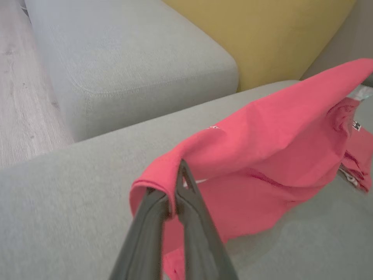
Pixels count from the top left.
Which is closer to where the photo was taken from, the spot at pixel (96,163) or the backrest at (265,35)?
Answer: spot at pixel (96,163)
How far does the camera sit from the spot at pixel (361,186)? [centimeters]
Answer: 34.5
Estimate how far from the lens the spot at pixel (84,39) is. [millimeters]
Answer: 521
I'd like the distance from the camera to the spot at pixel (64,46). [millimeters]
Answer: 508
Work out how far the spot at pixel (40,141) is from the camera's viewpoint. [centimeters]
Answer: 68.3
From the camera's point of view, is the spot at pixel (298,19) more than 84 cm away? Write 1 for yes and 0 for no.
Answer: 0
